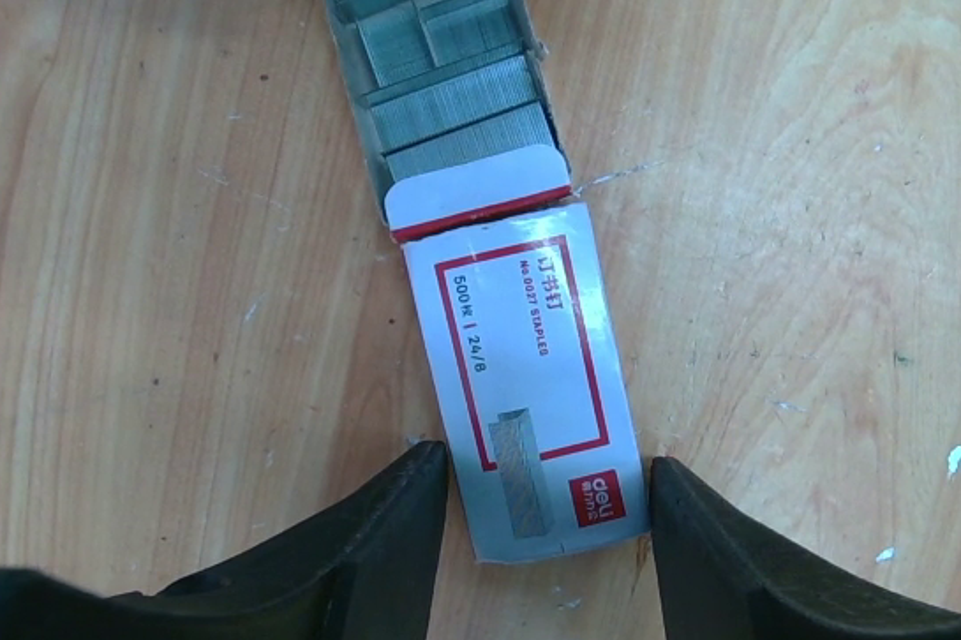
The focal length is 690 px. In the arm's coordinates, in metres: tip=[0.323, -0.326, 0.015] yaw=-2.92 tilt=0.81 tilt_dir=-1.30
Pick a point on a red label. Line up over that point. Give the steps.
Red label: at (598, 501)
Where the gripper would land: (545, 465)
Error right in the picture ≈ 0.011 m
Error up in the picture ≈ -0.005 m
Picture right, in the arm's axes = (cos(yaw), sin(yaw)) = (cos(-2.92), sin(-2.92)) = (-0.976, -0.220)
Picture up, in the arm's axes = (-sin(yaw), cos(yaw)) = (0.220, -0.976)
Move = error right * picture right + error up * picture up = 0.011 * (-0.976, -0.220) + (-0.005) * (0.220, -0.976) = (-0.012, 0.002) m
New position = tip + move = (0.323, -0.326) + (-0.012, 0.002) = (0.311, -0.324) m
Distance to move = sqrt((-0.012)^2 + 0.002^2) = 0.012 m
Lined up before the move (within 0.02 m)? 0.012 < 0.02, so yes
